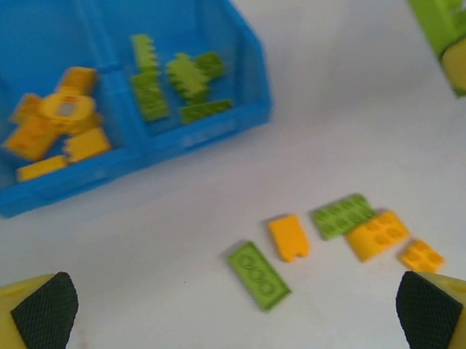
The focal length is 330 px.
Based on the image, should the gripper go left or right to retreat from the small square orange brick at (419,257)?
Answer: left
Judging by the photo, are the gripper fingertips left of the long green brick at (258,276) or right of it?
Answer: left
